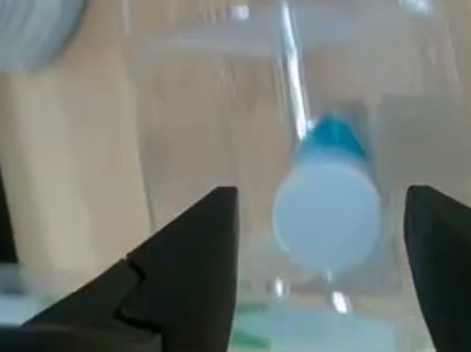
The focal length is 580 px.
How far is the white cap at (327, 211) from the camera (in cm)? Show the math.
Physical size ≈ 2.2 cm
Edge pixels: (327, 157), (327, 271)
Apparent size = 271 − 157 = 114 px
Distance from the camera = focal length × physical size ÷ apparent size = 580 × 2.2 ÷ 114 = 11.2 cm
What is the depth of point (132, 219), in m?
0.270
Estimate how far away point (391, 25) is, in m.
0.198
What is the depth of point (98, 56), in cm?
27.6
